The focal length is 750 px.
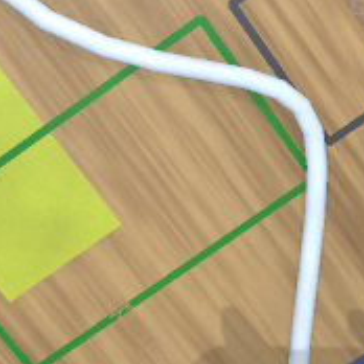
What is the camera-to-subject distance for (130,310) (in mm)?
246

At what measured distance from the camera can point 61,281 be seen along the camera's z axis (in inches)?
9.56

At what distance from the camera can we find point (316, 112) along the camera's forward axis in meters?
0.23

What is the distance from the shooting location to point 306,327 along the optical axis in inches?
9.45

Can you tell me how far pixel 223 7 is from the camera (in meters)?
0.22
